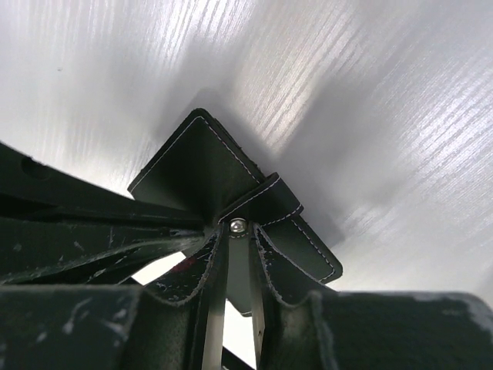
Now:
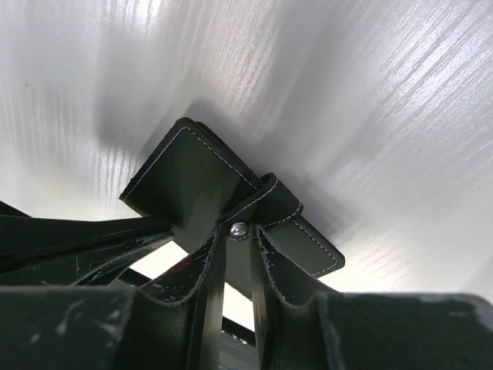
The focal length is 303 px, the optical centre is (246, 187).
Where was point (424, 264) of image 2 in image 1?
[421, 278]
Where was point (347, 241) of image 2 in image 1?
[342, 245]
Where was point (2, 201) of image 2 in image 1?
hidden
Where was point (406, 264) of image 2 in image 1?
[402, 276]
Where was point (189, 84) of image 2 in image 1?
[204, 70]
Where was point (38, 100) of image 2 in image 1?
[69, 83]
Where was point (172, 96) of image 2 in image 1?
[187, 82]
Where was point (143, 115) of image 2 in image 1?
[159, 100]
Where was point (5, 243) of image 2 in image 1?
moved
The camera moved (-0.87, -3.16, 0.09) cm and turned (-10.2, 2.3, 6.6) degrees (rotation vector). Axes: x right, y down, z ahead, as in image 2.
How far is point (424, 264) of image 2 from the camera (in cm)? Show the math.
Same point in image 1: (421, 278)
Lens distortion: small
Corrected for the turn = (421, 278) rotated by (10.2, -2.3, -6.6) degrees = (406, 202)
Shift in y = 202 - 264 = -62 px
Pixels from centre = 202 - 187 = 15 px
Depth = (focal length × move down - pixels from centre × move ahead) / shift = (303 × (-3.16) - 15 × 0.09) / (-62) = (-957.48 - 1.35) / (-62) = -958.83 / (-62) = 15.5 cm
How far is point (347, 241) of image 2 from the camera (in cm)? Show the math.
Same point in image 1: (342, 245)
Lens distortion: small
Corrected for the turn = (342, 245) rotated by (10.2, -2.3, -6.6) degrees = (330, 180)
Shift in y = 180 - 241 = -61 px
Pixels from centre = 180 - 187 = -7 px
Depth = (focal length × move down - pixels from centre × move ahead) / shift = (303 × (-3.16) - (-7) × 0.09) / (-61) = (-957.48 - (-0.63)) / (-61) = -956.85 / (-61) = 15.7 cm
